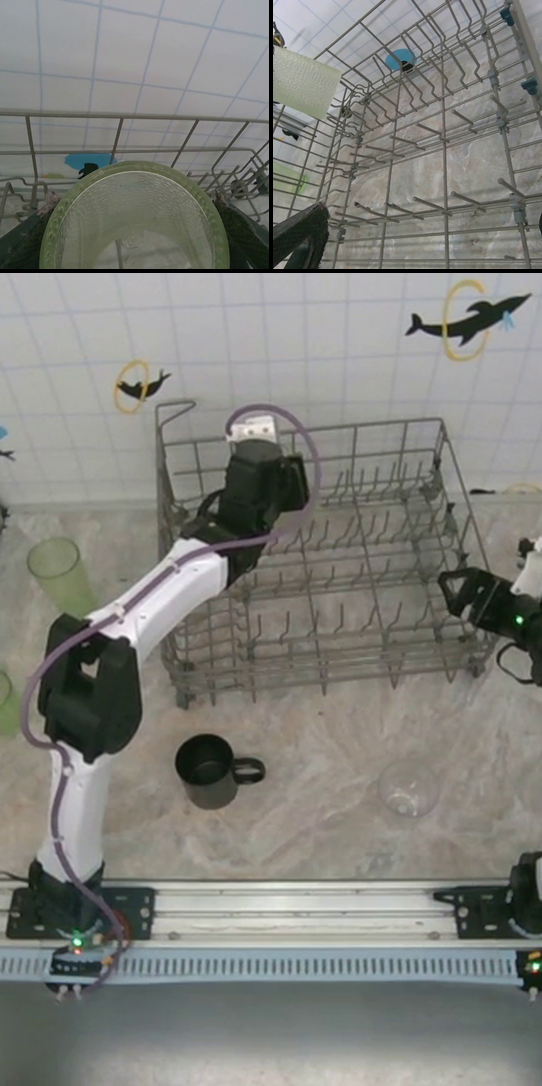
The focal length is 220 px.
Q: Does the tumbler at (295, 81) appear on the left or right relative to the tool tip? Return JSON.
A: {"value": "left"}
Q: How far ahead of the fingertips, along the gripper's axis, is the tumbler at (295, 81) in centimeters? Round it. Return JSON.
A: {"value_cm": 20}
